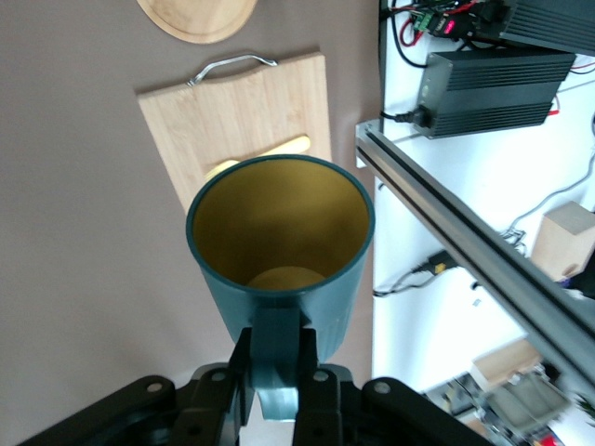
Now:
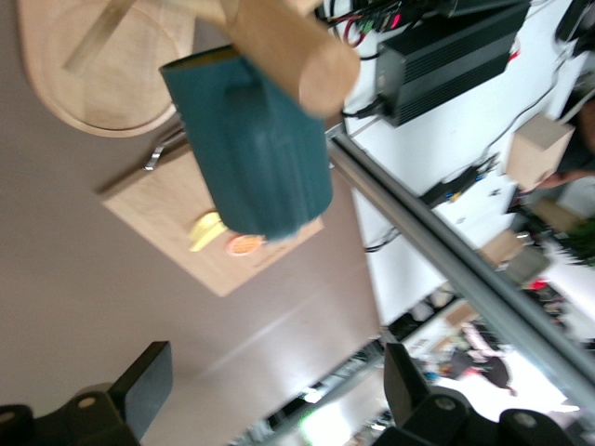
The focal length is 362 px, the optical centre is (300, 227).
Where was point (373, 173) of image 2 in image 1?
[402, 161]
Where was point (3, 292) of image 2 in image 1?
[8, 164]
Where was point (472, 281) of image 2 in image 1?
[495, 257]
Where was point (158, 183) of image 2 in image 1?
[195, 102]
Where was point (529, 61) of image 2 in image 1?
[567, 137]
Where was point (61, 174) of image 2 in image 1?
[112, 55]
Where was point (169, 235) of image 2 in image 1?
[186, 169]
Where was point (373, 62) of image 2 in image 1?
[420, 71]
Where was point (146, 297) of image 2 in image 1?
[139, 242]
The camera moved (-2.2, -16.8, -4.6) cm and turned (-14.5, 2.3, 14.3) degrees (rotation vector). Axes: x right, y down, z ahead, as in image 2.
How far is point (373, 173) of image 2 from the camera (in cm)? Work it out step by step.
In image 1: (402, 161)
Lens distortion: small
Without the rotation = (402, 161) rotated by (14.5, -2.3, -14.3) degrees = (362, 37)
Parallax in y = 37 - 173 = -136 px
Pixels from centre = 37 - 227 = -190 px
Depth = (focal length * move down - pixels from centre * move ahead) / parallax = (362 * (-16.8) - (-190) * (-4.6)) / (-136) = (-6081.6 - 874) / (-136) = -6955.6 / (-136) = 51.1 cm
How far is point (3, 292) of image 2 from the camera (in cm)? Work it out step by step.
In image 1: (8, 164)
Lens distortion: small
Without the rotation = (8, 164) rotated by (14.5, -2.3, -14.3) degrees = (-53, 146)
Parallax in y = 146 - 292 = -146 px
Pixels from centre = 146 - 227 = -81 px
Depth = (focal length * move down - pixels from centre * move ahead) / parallax = (362 * (-16.8) - (-81) * (-4.6)) / (-146) = (-6081.6 - 372.6) / (-146) = -6454.2 / (-146) = 44.2 cm
